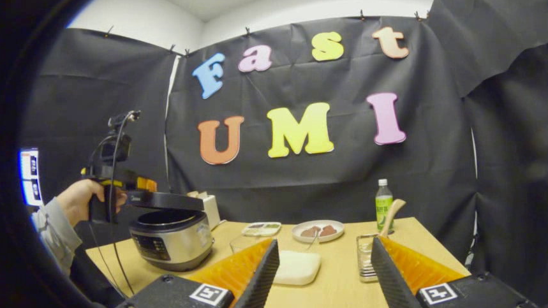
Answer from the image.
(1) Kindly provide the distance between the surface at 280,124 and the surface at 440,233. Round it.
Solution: roughly 44 inches
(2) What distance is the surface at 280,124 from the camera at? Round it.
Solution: roughly 45 inches
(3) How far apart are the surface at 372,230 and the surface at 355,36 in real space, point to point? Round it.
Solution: roughly 51 inches
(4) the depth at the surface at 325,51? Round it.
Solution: roughly 44 inches
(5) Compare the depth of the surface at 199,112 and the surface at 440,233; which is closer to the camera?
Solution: the surface at 440,233
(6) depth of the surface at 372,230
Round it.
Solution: roughly 25 inches
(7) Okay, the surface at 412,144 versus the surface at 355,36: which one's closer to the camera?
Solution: the surface at 412,144
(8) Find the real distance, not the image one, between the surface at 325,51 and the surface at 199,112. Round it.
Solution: roughly 36 inches
